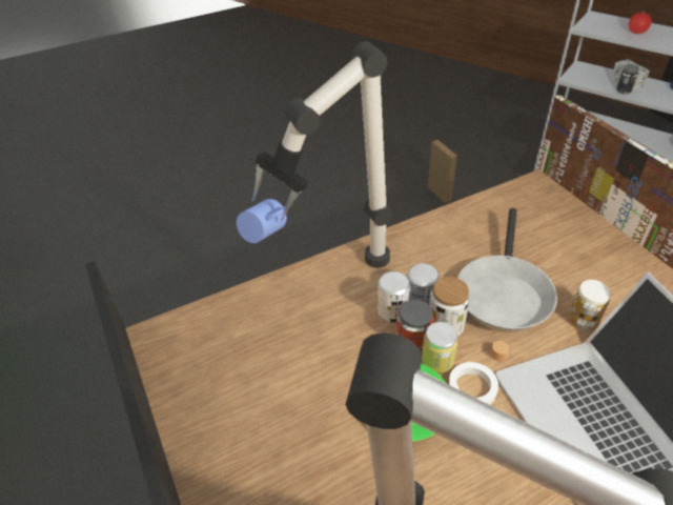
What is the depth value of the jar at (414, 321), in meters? 1.28 m.
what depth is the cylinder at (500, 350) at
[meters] 1.29 m.
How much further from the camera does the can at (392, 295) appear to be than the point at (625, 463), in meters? 0.21 m.
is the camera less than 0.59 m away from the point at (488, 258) No.
